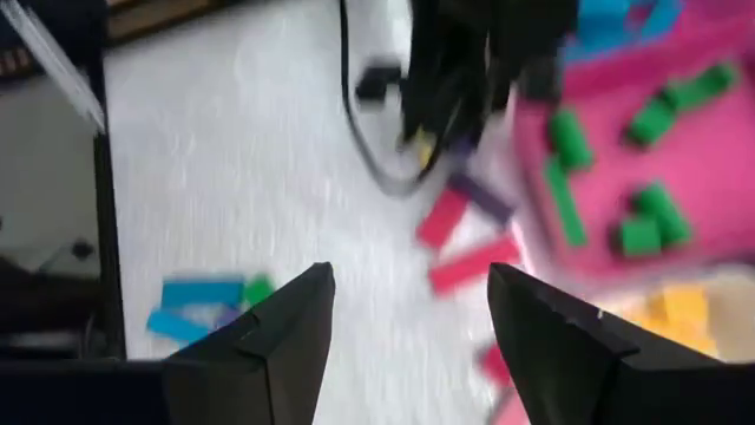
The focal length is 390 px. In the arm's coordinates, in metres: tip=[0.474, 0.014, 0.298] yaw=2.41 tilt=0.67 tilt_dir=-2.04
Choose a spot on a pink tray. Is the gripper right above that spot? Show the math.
Pink tray: at (701, 159)
Spot straight below the gripper: (444, 311)
Offset right in the picture ~ 0.257 m
Offset up in the picture ~ 0.143 m
Picture right, in the arm's axes = (cos(yaw), sin(yaw)) = (cos(2.41), sin(2.41)) = (-0.744, 0.668)
Picture up, in the arm's axes = (-sin(yaw), cos(yaw)) = (-0.668, -0.744)
Move = offset right * picture right + offset up * picture up = 0.257 * (-0.744, 0.668) + 0.143 * (-0.668, -0.744) = (-0.287, 0.065) m
Goal = tip + move = (0.474, 0.014) + (-0.287, 0.065) = (0.187, 0.079) m
Length of the move = sqrt((-0.287)**2 + 0.065**2) = 0.294 m
Lined up (within 0.02 m)? 0.294 >= 0.02, so no
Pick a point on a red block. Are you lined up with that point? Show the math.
Red block: at (439, 223)
Spot straight below the gripper: (444, 311)
Offset right in the picture ~ 0.000 m
Offset up in the picture ~ 0.086 m
Picture right, in the arm's axes = (cos(yaw), sin(yaw)) = (cos(2.41), sin(2.41)) = (-0.744, 0.668)
Picture up, in the arm's axes = (-sin(yaw), cos(yaw)) = (-0.668, -0.744)
Move = offset right * picture right + offset up * picture up = 0.000 * (-0.744, 0.668) + 0.086 * (-0.668, -0.744) = (-0.057, -0.064) m
Goal = tip + move = (0.474, 0.014) + (-0.057, -0.064) = (0.417, -0.050) m
Length of the move = sqrt((-0.057)**2 + (-0.064)**2) = 0.086 m
Lined up (within 0.02 m)? 0.086 >= 0.02, so no
